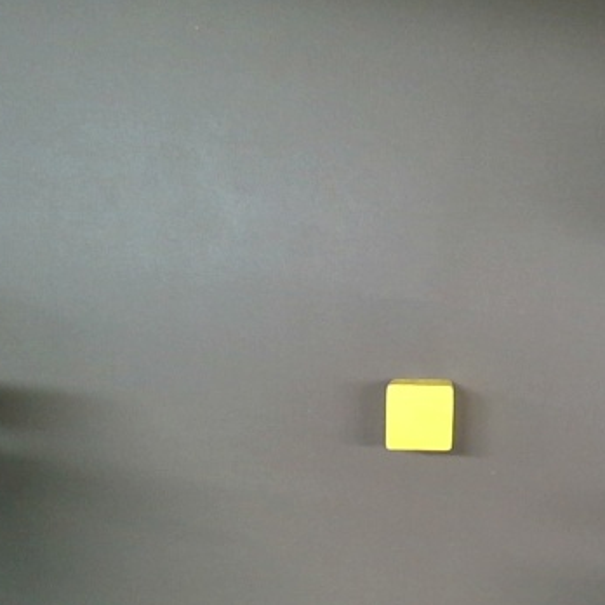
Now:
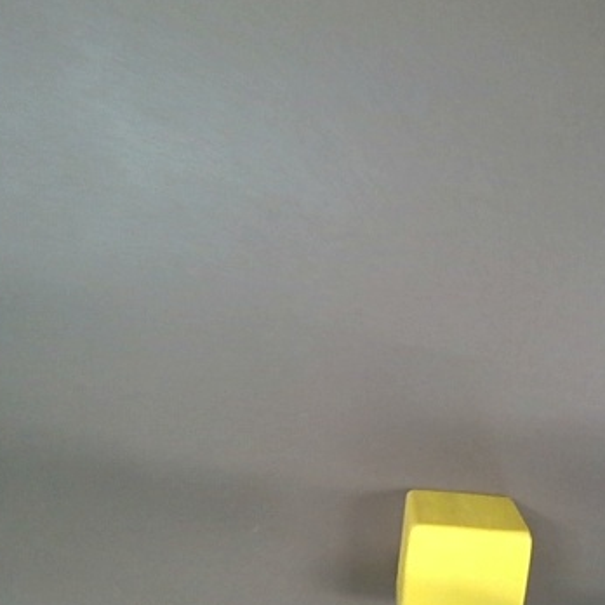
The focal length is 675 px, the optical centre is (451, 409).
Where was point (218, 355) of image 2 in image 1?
[282, 313]
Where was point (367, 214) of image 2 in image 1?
[356, 228]
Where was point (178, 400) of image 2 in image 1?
[263, 340]
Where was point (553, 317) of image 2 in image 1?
[464, 274]
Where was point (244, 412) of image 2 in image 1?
[299, 344]
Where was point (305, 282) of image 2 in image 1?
[326, 268]
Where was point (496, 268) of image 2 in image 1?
[429, 250]
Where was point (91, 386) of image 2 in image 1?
[217, 337]
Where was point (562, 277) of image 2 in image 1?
[466, 251]
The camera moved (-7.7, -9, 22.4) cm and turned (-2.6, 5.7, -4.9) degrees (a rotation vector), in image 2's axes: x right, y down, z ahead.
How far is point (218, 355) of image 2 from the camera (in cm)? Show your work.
In image 1: (282, 313)
Lens distortion: small
Corrected for the turn = (282, 313) rotated by (2.6, -5.7, 4.9) degrees = (218, 261)
Shift in y = 261 - 355 = -94 px
Pixels from centre = 261 - 409 = -148 px
Depth = (focal length * move down - pixels from centre * move ahead) / shift = (675 * (-9) - (-148) * 22.4) / (-94) = (-6075 - (-3315.2)) / (-94) = -2759.8 / (-94) = 29.4 cm
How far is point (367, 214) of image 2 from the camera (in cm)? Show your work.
In image 1: (356, 228)
Lens distortion: small
Corrected for the turn = (356, 228) rotated by (2.6, -5.7, 4.9) degrees = (302, 180)
Shift in x = 302 - 367 = -65 px
Pixels from centre = 302 - 451 = -149 px
Depth = (focal length * move right - pixels from centre * move ahead) / shift = (675 * (-7.7) - (-149) * 22.4) / (-65) = (-5197.5 - (-3337.6)) / (-65) = -1859.9 / (-65) = 28.6 cm
